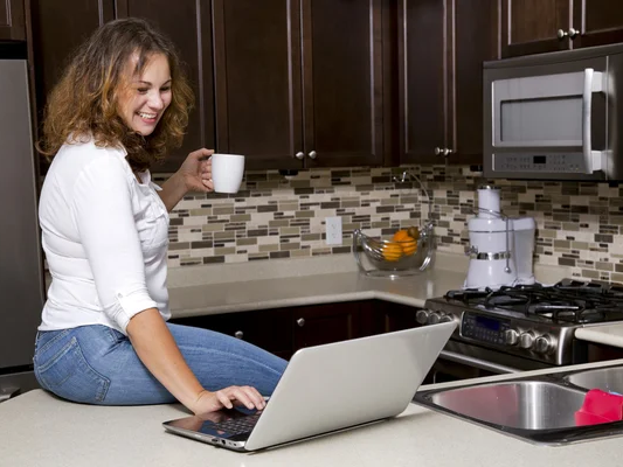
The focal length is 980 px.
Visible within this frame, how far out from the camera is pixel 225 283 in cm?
414

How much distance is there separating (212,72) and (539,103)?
1.24 m

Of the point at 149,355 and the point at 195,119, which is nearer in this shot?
the point at 149,355

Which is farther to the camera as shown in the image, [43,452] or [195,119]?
[195,119]

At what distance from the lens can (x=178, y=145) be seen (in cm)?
237

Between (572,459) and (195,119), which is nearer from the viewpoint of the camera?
(572,459)

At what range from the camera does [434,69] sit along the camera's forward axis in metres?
3.89

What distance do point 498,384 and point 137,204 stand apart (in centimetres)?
82

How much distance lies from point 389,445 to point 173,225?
261 centimetres

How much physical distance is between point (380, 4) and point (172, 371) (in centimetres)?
263

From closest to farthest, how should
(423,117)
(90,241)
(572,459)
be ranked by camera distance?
(572,459) < (90,241) < (423,117)

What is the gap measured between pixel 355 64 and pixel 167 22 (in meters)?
0.83

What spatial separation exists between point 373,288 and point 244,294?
20.3 inches

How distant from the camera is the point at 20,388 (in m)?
3.18

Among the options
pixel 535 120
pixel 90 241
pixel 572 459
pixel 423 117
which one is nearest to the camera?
pixel 572 459

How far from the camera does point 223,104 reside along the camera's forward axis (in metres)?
3.74

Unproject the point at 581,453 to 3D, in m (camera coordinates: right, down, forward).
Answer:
(0.42, 0.34, 1.52)

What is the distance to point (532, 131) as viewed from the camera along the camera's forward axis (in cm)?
331

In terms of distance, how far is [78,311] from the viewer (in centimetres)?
191

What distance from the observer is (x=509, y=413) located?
2059 mm

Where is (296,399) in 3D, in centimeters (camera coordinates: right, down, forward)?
(-2, 26, 151)

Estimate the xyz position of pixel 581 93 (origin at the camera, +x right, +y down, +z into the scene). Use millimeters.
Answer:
(853, -441, 3083)

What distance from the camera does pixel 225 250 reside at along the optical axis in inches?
165
